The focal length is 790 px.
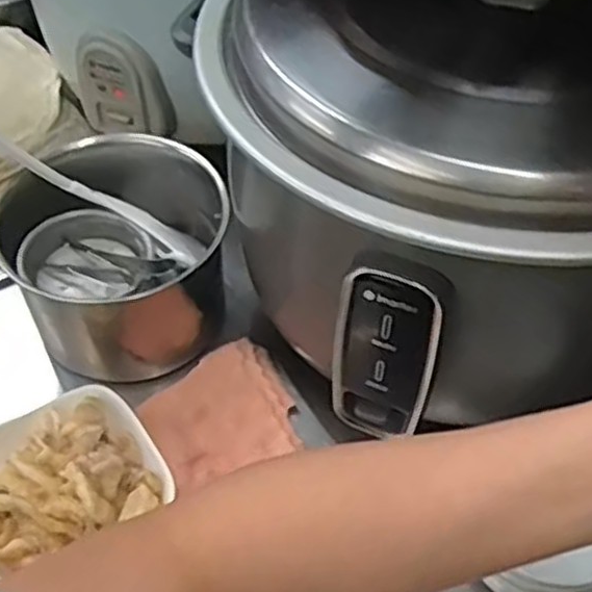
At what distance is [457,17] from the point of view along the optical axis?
1.720 feet

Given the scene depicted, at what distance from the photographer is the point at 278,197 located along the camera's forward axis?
59.6cm

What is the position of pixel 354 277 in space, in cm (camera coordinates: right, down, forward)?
(3.5, -1.0, 49.3)

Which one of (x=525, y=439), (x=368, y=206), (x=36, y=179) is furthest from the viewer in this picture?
(x=36, y=179)

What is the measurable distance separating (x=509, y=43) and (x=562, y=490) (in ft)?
1.074

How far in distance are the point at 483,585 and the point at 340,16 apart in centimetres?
40.8

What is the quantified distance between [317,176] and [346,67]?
11.8cm

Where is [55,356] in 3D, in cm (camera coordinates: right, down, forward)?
(-21.9, 5.5, 70.0)

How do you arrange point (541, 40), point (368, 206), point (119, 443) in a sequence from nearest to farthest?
point (368, 206), point (541, 40), point (119, 443)

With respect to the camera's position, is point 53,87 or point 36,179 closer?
point 36,179

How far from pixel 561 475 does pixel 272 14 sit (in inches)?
14.12

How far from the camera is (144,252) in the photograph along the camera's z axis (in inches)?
26.66

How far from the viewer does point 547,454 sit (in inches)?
12.06

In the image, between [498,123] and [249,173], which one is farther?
[249,173]

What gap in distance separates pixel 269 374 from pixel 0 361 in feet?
0.837

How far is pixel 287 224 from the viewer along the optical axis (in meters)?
0.610

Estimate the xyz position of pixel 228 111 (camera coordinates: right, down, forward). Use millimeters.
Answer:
(-44, -115, 511)

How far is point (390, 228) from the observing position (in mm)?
450

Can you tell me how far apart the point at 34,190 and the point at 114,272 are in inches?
4.24

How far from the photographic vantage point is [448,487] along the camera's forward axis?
1.002 feet

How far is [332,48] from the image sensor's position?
53.6cm

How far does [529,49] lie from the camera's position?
530mm

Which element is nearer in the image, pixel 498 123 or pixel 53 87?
pixel 498 123
